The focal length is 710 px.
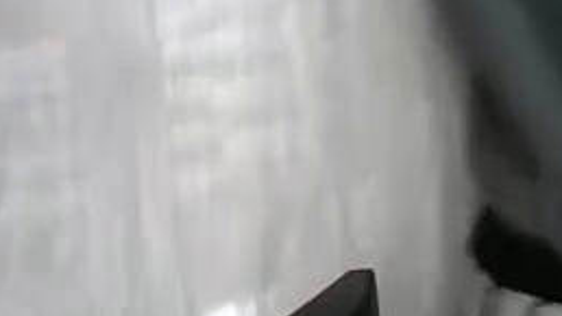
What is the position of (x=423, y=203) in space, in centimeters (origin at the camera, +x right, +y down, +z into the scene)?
(3.7, 1.2, 17.8)

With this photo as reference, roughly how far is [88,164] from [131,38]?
36mm

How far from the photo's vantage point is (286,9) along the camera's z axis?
0.197 meters

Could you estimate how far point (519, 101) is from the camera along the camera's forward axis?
0.175 meters

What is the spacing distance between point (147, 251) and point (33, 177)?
3.5 centimetres

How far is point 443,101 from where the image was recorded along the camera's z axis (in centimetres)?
18.6

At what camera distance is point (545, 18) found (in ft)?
0.588

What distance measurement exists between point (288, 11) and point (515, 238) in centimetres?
8.6

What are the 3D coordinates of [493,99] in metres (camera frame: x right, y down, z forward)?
(0.057, -0.016, 0.182)

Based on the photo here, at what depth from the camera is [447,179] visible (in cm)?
17.9

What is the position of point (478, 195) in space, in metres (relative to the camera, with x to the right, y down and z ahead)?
(0.051, 0.010, 0.178)

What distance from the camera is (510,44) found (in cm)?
17.9

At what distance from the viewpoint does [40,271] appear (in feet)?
0.603

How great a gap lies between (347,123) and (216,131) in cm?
3.4

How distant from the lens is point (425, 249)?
0.574 ft

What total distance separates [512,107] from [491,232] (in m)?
0.033

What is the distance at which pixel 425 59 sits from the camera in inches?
7.45
